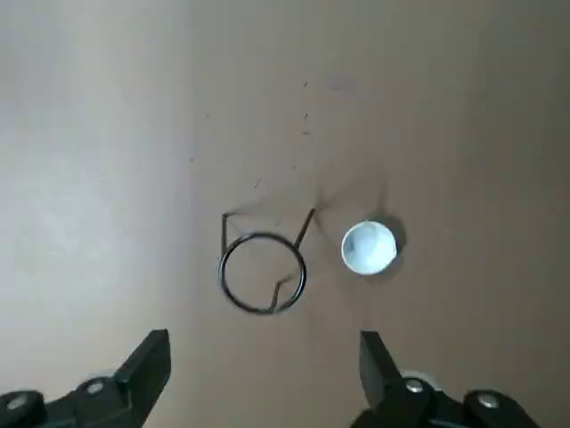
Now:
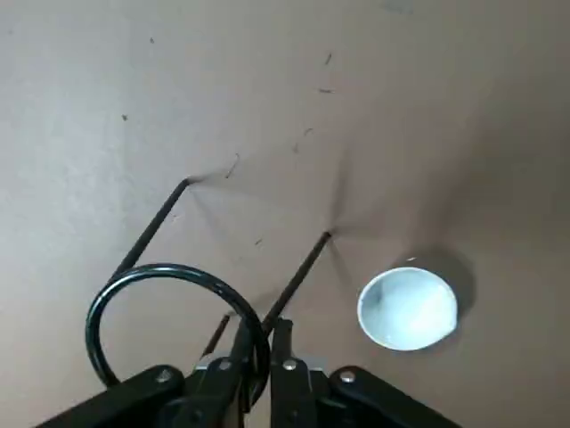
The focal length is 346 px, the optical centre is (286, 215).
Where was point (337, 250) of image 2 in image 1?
[323, 221]
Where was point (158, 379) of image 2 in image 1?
on the gripper
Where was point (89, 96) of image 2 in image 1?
[169, 150]
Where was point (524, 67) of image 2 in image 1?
[403, 111]
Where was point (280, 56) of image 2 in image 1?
[280, 117]
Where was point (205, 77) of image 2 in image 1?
[238, 132]
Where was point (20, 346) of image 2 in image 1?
[116, 326]
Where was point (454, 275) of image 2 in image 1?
[391, 226]
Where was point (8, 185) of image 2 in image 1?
[113, 210]
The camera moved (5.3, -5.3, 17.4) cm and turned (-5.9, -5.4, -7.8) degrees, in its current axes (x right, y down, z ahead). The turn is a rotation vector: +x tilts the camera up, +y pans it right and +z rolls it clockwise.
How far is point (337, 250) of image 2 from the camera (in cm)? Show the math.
Match in image 1: (323, 221)
Lens distortion: small
With the camera's turn undone = (323, 221) rotated by (5.9, 5.4, 7.8) degrees = (358, 193)
Parallax in y = 193 − 250 = -57 px
Pixels from centre = 193 − 215 = -22 px
Depth = (focal length × move down − pixels from centre × move ahead) / parallax = (346 × (-5.3) − (-22) × 17.4) / (-57) = (-1833.8 − (-382.8)) / (-57) = -1451 / (-57) = 25.5 cm
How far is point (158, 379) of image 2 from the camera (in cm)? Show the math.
Match in image 1: it moves with the camera, so can't triangulate
Estimated depth ≈ 10.1 cm
